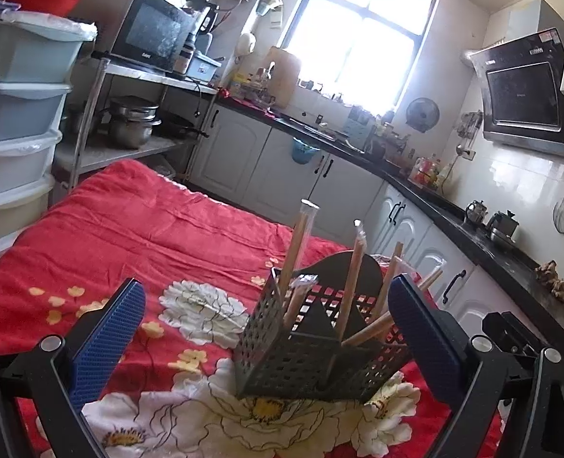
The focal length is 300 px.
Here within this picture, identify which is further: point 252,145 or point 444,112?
point 444,112

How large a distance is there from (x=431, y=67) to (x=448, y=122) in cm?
51.2

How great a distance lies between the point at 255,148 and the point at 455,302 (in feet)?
4.996

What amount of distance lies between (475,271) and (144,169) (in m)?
0.951

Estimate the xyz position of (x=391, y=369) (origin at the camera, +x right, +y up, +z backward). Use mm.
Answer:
(127, -163, -300)

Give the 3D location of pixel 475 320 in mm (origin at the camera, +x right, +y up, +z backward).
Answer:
(543, -268, -684)

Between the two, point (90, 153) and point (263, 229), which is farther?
point (90, 153)

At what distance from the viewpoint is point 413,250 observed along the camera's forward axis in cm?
122.7

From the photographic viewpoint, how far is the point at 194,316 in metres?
0.331

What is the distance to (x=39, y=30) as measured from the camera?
387 mm

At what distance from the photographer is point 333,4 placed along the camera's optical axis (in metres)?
2.063

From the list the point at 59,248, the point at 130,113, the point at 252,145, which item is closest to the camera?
the point at 59,248

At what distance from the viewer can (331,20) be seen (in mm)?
2115

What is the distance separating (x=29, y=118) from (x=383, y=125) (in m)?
2.342

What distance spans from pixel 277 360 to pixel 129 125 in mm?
1185

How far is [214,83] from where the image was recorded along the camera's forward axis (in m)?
1.993

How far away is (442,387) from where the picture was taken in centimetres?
6.9

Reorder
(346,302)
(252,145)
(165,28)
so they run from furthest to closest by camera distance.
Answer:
(252,145) → (165,28) → (346,302)

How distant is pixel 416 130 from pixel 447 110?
37.1cm

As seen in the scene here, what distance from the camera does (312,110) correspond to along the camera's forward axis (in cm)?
231.7

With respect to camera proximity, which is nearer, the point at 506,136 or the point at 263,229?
the point at 263,229

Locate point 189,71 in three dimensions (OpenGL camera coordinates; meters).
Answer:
(-0.492, 0.842, -1.396)

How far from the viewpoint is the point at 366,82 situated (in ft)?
7.452
